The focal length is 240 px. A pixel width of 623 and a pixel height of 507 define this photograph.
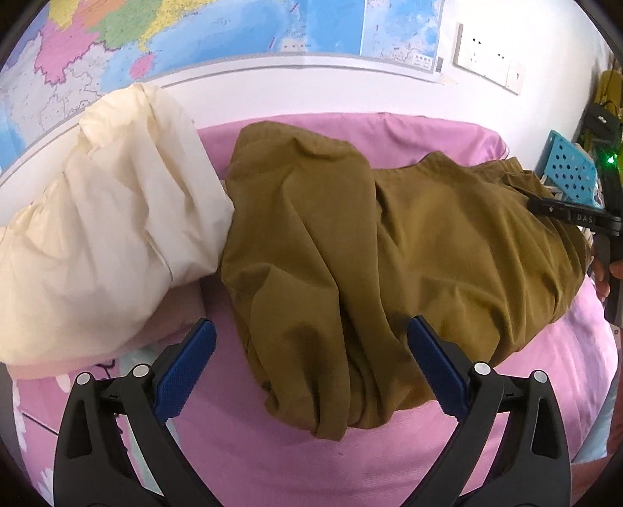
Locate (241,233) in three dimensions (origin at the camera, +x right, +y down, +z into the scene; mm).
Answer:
(-46, -12, 151)

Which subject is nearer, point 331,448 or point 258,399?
point 331,448

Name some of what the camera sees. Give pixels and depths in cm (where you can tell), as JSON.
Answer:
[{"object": "cream pillow", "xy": [109, 218], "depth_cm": 10.7}, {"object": "smooth matt pink cloth bedsheet", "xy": [409, 132], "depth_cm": 32.7}, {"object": "olive-brown cotton-looking garment", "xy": [351, 241]}, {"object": "pink bed", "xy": [428, 128], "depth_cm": 33.1}]

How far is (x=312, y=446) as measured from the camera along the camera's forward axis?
0.429 feet

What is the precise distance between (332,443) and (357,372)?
0.080 m

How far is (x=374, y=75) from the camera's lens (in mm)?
263

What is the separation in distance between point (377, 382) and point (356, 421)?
0.086 feet

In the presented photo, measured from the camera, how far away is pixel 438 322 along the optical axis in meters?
0.113

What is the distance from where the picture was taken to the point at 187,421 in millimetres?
135

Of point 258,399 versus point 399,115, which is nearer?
point 258,399

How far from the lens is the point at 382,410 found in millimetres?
103

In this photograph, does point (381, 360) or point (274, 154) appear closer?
point (381, 360)

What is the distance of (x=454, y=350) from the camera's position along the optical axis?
7.6 cm

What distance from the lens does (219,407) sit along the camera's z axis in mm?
145

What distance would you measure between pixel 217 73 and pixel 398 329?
0.316 meters

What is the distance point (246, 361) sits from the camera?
17.0 cm

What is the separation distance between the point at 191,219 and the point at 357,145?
10.78 inches

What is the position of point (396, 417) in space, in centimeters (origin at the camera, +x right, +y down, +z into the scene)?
(6.2, 12.2, 14.0)
